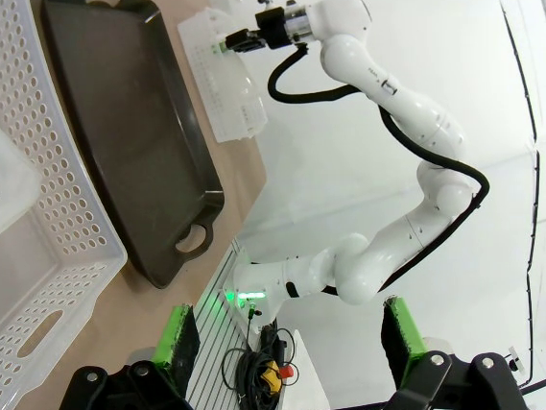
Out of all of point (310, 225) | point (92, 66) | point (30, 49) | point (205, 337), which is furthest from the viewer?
point (310, 225)

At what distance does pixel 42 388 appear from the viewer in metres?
0.218

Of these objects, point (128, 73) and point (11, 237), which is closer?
point (11, 237)

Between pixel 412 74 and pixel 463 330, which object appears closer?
pixel 412 74

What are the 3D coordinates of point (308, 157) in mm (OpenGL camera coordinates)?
(173, 229, -1674)

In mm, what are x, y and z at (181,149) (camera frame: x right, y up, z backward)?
(-152, 93, -562)

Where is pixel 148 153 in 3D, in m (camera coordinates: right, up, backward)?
(-0.175, 0.073, -0.464)

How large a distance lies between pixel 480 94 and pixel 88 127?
1.650 m

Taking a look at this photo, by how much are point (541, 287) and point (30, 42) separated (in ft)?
8.258

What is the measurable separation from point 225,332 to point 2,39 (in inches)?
33.85

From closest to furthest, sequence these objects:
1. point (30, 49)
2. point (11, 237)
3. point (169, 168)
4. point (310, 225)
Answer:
point (30, 49) → point (11, 237) → point (169, 168) → point (310, 225)

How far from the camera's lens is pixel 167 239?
0.466 m

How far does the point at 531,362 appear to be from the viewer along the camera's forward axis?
1.979 m

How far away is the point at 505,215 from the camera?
1.586 meters

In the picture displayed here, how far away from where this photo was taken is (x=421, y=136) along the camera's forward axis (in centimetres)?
65.9

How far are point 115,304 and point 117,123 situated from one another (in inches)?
8.77

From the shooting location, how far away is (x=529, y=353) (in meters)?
1.960

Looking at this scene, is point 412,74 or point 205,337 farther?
point 412,74

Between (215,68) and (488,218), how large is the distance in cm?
162.9

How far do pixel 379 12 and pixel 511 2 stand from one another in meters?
0.686

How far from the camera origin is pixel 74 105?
1.039 feet

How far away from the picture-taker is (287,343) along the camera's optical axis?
1.257 m

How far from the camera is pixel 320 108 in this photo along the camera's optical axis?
1567mm
